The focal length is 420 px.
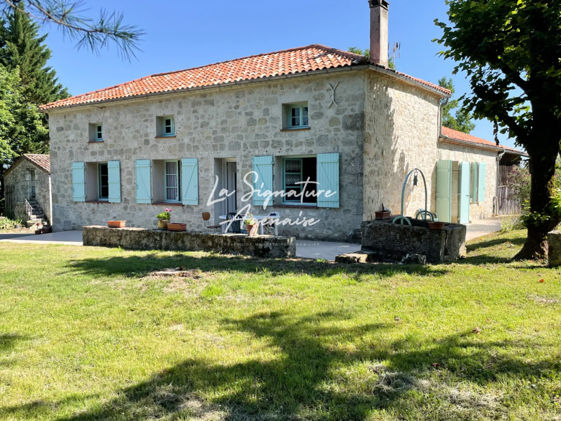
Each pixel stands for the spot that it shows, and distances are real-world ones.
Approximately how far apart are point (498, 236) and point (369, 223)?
4757mm

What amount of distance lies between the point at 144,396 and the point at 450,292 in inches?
148

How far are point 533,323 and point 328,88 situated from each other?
7.66m

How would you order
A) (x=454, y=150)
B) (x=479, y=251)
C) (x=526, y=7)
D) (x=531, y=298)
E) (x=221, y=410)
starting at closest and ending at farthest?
(x=221, y=410), (x=531, y=298), (x=526, y=7), (x=479, y=251), (x=454, y=150)

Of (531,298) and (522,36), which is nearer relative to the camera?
(531,298)

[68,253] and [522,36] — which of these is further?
[68,253]

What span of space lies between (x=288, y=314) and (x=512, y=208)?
1702 cm

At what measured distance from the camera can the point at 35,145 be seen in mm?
23496

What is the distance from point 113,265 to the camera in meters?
7.31

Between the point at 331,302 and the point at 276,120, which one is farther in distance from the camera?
the point at 276,120

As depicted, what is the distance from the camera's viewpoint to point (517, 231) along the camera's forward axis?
36.7 feet

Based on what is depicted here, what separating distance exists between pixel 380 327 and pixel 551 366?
4.41 feet

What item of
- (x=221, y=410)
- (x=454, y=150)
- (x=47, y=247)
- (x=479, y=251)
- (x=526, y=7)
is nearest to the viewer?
(x=221, y=410)

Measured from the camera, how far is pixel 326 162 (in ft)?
34.0

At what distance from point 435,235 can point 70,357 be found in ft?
19.3

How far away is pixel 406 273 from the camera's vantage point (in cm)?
614

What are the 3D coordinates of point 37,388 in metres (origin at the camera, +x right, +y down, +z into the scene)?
(-1.71, 1.25, 2.94)

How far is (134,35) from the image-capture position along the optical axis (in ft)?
11.7

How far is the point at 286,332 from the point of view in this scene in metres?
3.93

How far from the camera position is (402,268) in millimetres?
6545

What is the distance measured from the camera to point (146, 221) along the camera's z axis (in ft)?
43.6

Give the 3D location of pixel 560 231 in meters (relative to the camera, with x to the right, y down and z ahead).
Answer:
(4.20, 0.31, 6.46)

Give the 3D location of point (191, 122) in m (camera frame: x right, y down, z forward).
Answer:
(-2.61, -2.60, 12.38)
